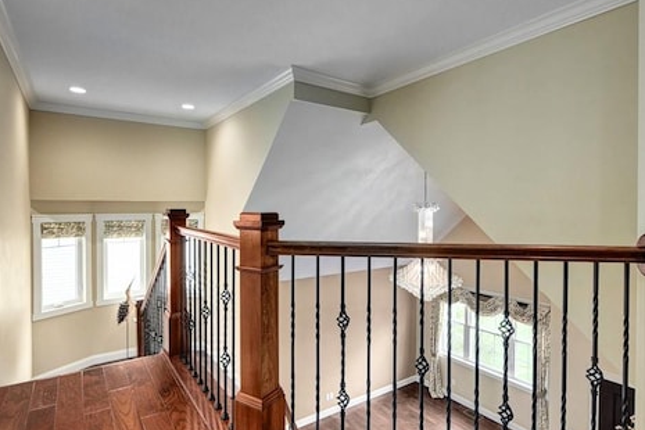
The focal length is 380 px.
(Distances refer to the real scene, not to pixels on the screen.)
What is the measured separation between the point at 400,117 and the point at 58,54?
9.85ft

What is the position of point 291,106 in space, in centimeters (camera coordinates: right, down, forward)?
(-29, -100, 347)

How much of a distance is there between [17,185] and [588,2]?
4801 mm

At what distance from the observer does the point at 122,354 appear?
5.57 m

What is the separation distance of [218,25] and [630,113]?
8.51 feet

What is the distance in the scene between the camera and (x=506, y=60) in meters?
2.78

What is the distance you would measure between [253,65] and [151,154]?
2.76 metres

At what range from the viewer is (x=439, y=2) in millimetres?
2307

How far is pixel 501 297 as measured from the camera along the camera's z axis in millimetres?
6638

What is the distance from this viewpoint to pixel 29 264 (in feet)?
15.2

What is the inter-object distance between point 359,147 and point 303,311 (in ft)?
10.2

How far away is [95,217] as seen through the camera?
534cm

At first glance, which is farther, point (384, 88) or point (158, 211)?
point (158, 211)

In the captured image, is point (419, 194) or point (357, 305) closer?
point (419, 194)

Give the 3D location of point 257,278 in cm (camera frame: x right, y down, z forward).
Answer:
(-28, 27, 160)

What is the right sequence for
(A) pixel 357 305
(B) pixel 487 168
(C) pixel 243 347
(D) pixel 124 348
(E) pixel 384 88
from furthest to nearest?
1. (A) pixel 357 305
2. (D) pixel 124 348
3. (E) pixel 384 88
4. (B) pixel 487 168
5. (C) pixel 243 347

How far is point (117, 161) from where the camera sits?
16.6 feet

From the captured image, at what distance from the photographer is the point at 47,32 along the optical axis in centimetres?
265

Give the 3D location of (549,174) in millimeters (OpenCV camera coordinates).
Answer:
(1521, -277, 2608)

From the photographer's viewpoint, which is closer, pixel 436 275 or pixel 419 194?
pixel 436 275

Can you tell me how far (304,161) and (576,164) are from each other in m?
2.53

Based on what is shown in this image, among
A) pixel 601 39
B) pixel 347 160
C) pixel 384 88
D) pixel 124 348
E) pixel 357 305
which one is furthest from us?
pixel 357 305

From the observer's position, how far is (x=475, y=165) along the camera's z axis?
3.03 m
